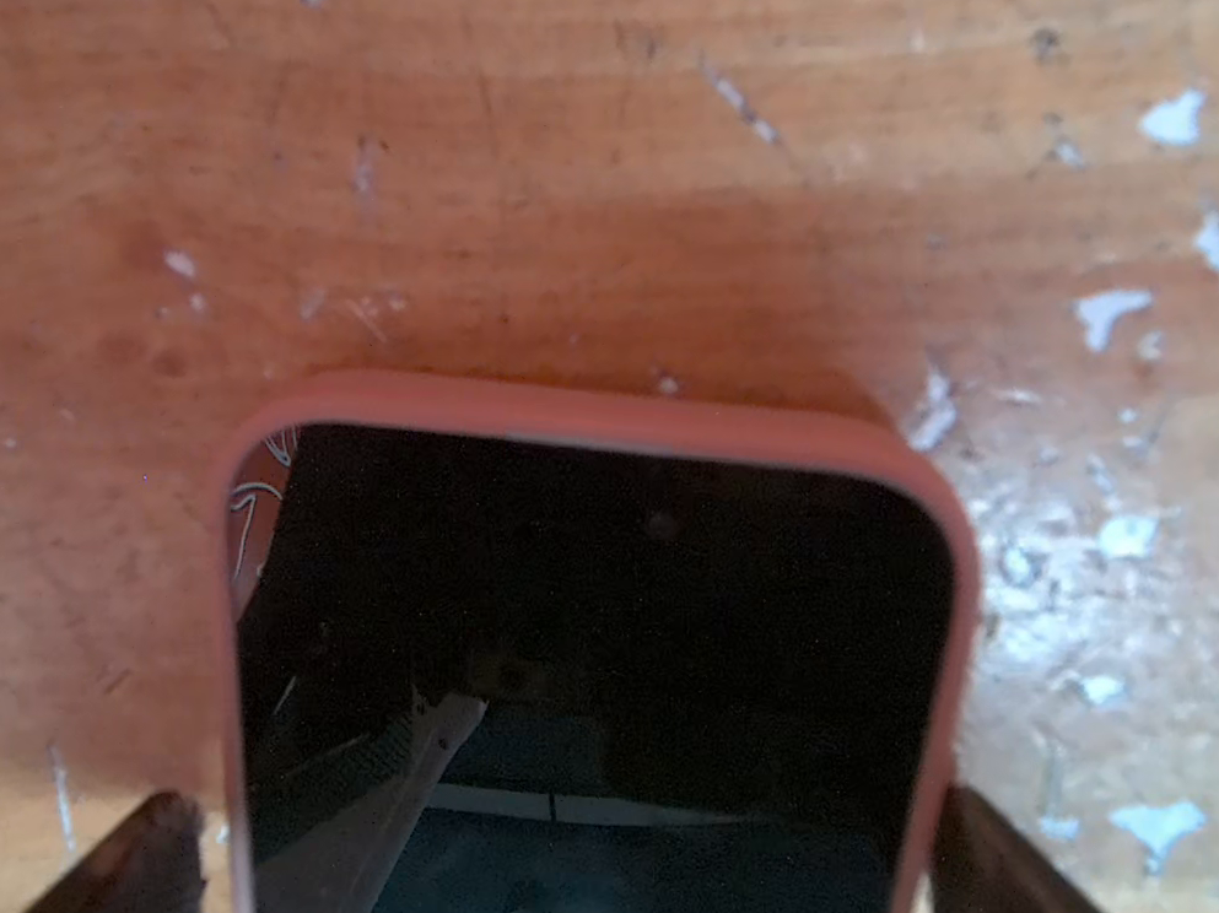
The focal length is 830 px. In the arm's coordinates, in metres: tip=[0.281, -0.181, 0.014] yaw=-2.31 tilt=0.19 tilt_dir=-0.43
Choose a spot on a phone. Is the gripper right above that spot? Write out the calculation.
Phone: pixel (604, 628)
Going straight down, the gripper lands at: (547, 841)
Gap right in the image ≈ 0.006 m
Gap up in the image ≈ 0.028 m
Image right, in the arm's axes = (cos(yaw), sin(yaw)) = (cos(-2.31), sin(-2.31)) = (-0.674, -0.739)
Image up, in the arm's axes = (-sin(yaw), cos(yaw)) = (0.739, -0.674)
Move = gap right · image right + gap up · image up = 0.006 · (-0.674, -0.739) + 0.028 · (0.739, -0.674) = (0.017, -0.023) m
Goal = tip + move = (0.281, -0.181) + (0.017, -0.023) = (0.298, -0.204) m
Distance to move = √(0.017² + (-0.023)²) = 0.029 m
Lined up (within 0.02 m)? 0.029 ≥ 0.02, so no
